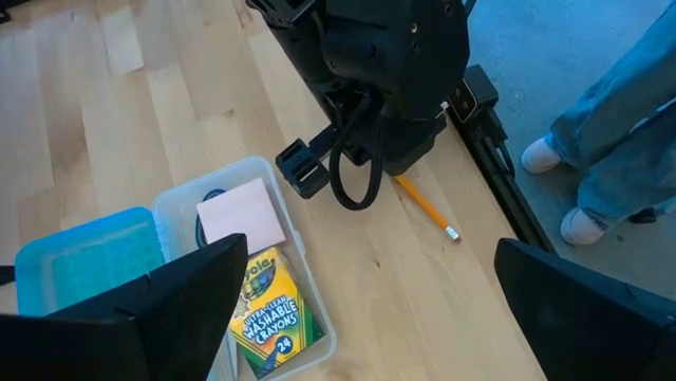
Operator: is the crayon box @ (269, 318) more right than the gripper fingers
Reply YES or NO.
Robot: NO
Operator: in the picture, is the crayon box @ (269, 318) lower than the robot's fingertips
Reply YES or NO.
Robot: YES
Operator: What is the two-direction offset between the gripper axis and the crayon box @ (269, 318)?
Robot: left 7.6 centimeters; down 16.0 centimeters
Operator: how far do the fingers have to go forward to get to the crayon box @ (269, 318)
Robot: 16.0 centimeters
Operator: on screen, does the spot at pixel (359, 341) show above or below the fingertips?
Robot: below
